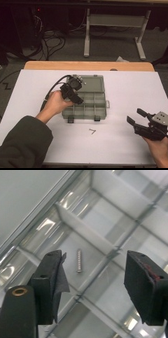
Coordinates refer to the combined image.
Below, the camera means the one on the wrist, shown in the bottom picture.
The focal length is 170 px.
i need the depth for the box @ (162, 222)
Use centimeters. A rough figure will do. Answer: Maybe 15 centimeters.
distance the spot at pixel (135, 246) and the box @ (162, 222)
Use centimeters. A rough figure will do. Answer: Roughly 4 centimeters in a straight line.
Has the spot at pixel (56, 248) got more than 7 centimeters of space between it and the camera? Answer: Yes
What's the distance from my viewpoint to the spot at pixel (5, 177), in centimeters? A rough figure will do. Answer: Estimated at 18 centimeters.
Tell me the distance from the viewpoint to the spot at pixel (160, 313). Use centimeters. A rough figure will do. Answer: Depth: 8 centimeters.
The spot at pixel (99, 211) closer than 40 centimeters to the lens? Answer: Yes
